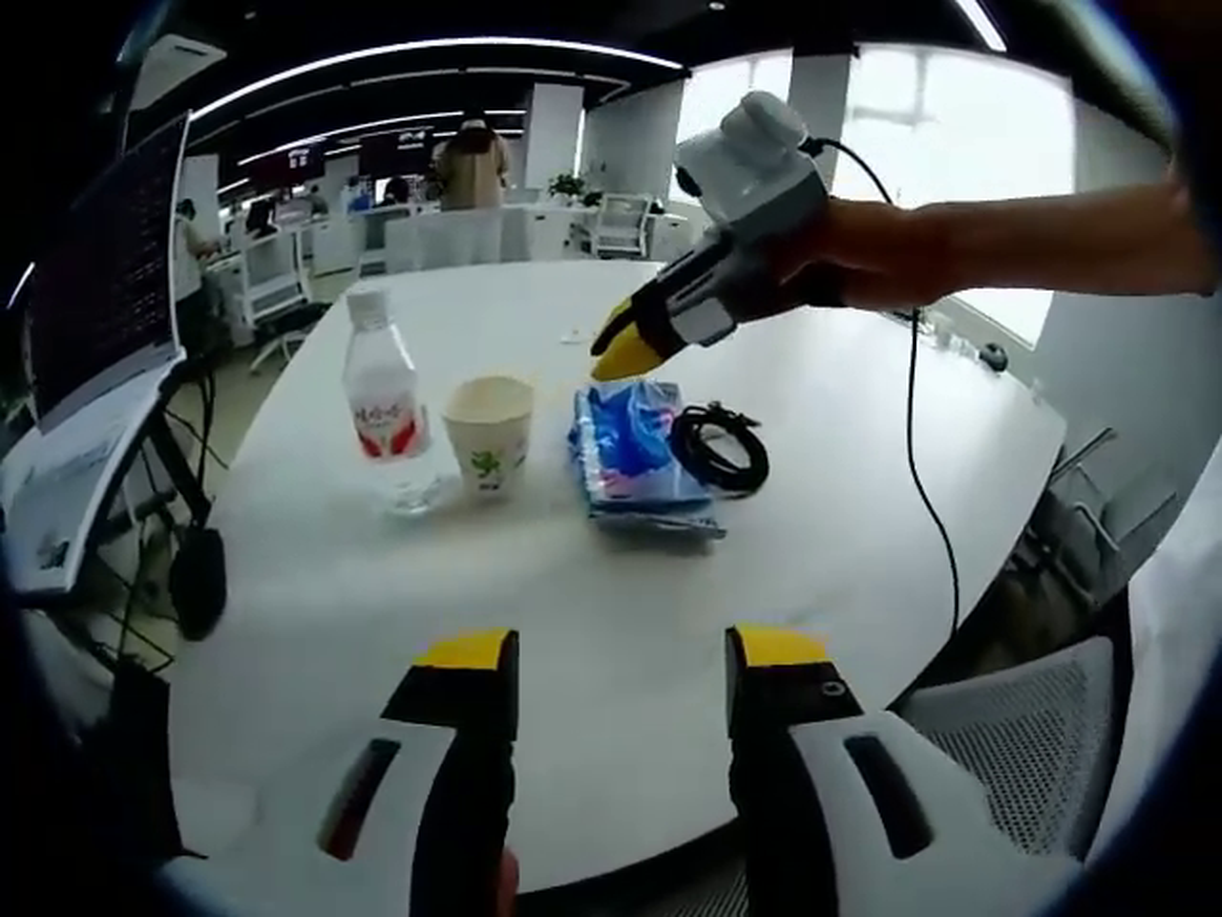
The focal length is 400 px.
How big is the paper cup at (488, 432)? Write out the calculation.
Actual size ≈ 9.3 cm
Edge pixels: (488, 377), (488, 495)
Size in the image = 495 - 377 = 118 px
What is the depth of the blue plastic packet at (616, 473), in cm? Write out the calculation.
Actual size ≈ 7.3 cm
Edge pixels: (580, 485), (673, 455)
Size in the image = √((673 - 580)² + (485 - 455)²) = 98 px
Depth = focal length × actual size / size in the image = 400 × 7.3 / 98 = 29.8 cm
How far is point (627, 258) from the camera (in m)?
3.30
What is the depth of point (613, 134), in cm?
410.1
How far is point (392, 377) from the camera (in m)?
0.22
